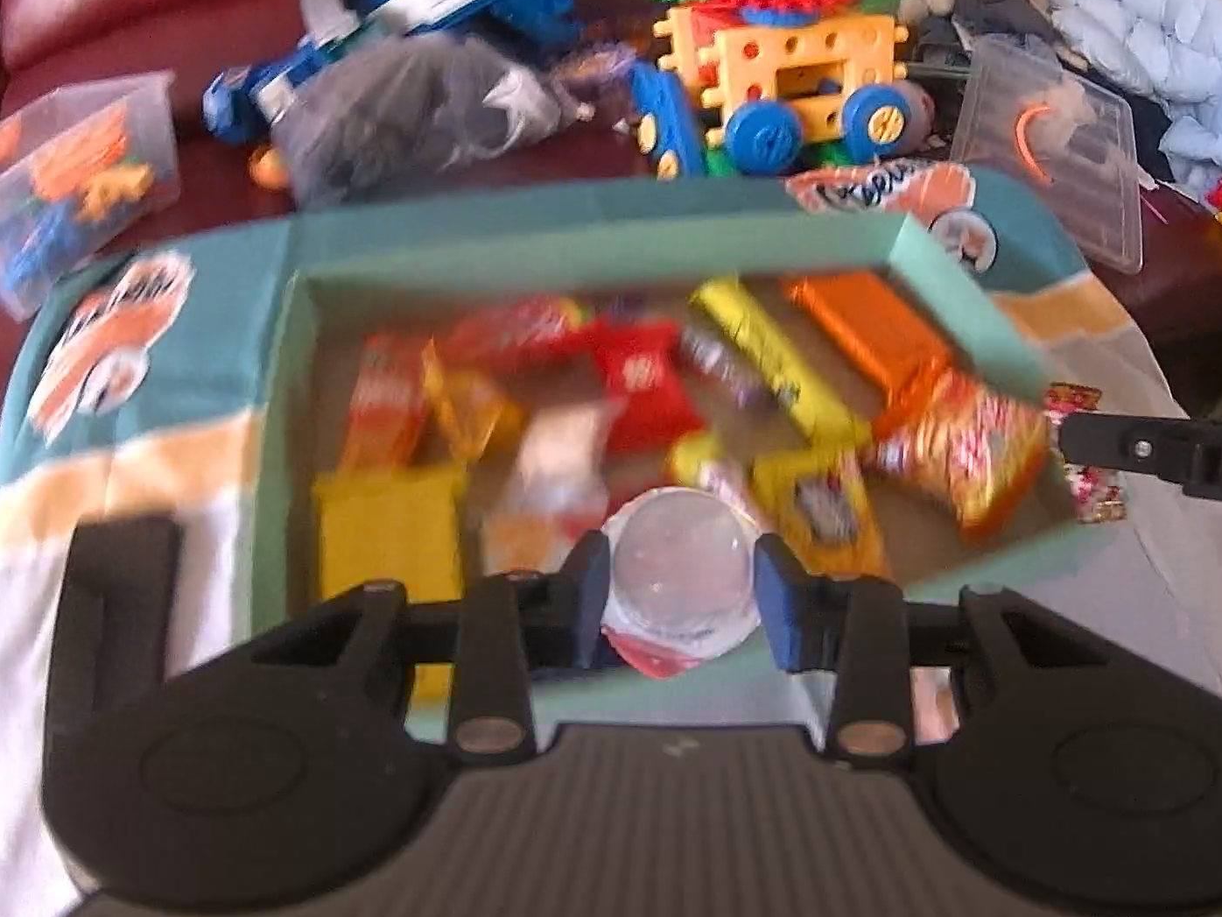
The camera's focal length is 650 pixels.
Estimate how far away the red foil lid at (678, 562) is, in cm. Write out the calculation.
Real span ≈ 4.4 cm
Edge pixels: (676, 487), (682, 672)
Apparent span = √((682 − 676)² + (672 − 487)²) = 185 px
Distance from the camera = focal length × real span ÷ apparent span = 650 × 4.4 ÷ 185 = 15.5 cm
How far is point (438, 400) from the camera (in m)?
0.28
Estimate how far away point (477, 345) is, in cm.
30.8
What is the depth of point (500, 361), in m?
0.31
